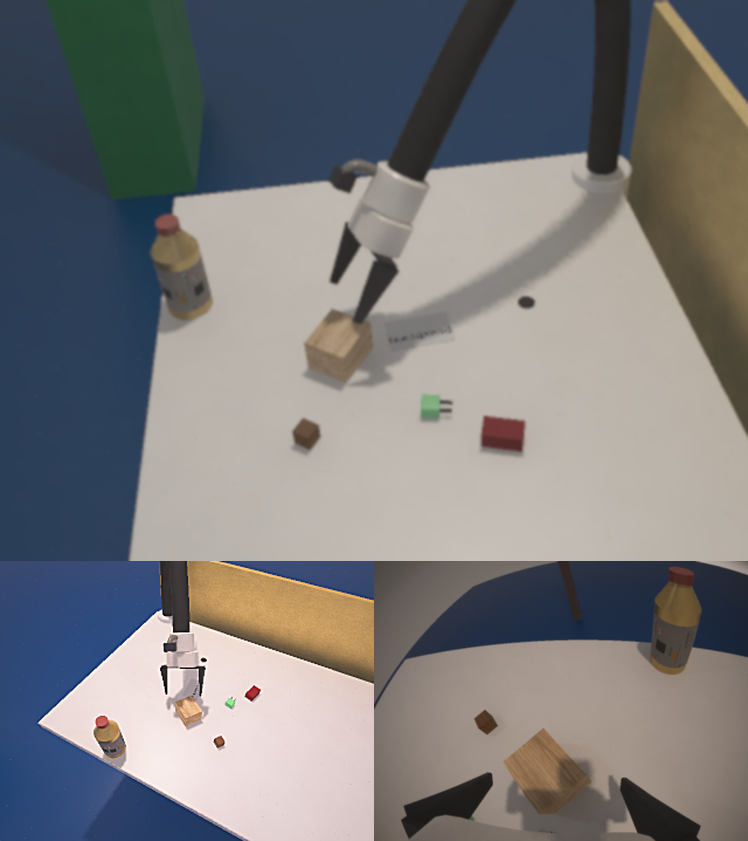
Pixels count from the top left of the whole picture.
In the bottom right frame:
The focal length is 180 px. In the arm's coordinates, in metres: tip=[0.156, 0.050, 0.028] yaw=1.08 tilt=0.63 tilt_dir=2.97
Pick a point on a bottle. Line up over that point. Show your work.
Bottle: pixel (675, 623)
Spot straight below the gripper: (563, 788)
Offset right in the picture ≈ 0.142 m
Offset up in the picture ≈ 0.156 m
Picture right, in the arm's axes = (cos(yaw), sin(yaw)) = (cos(1.08), sin(1.08)) = (0.471, 0.882)
Picture up, in the arm's axes = (-sin(yaw), cos(yaw)) = (-0.882, 0.471)
Move = offset right × picture right + offset up × picture up = 0.142 × (0.471, 0.882) + 0.156 × (-0.882, 0.471) = (-0.071, 0.199) m
Goal = tip + move = (0.156, 0.050) + (-0.071, 0.199) = (0.085, 0.249) m
Length of the move = √((-0.071)² + 0.199²) = 0.211 m
Lined up to begin with (within 0.02 m)? 0.211 ≥ 0.02, so no
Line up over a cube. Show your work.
Cube: pixel (485, 722)
Spot straight below the gripper: (563, 788)
Offset right in the picture ≈ -0.124 m
Offset up in the picture ≈ 0.089 m
Picture right, in the arm's axes = (cos(yaw), sin(yaw)) = (cos(1.08), sin(1.08)) = (0.471, 0.882)
Picture up, in the arm's axes = (-sin(yaw), cos(yaw)) = (-0.882, 0.471)
Move = offset right × picture right + offset up × picture up = -0.124 × (0.471, 0.882) + 0.089 × (-0.882, 0.471) = (-0.137, -0.067) m
Goal = tip + move = (0.156, 0.050) + (-0.137, -0.067) = (0.019, -0.017) m
Length of the move = √((-0.137)² + (-0.067)²) = 0.153 m
Lined up to begin with (within 0.02 m)? 0.153 ≥ 0.02, so no
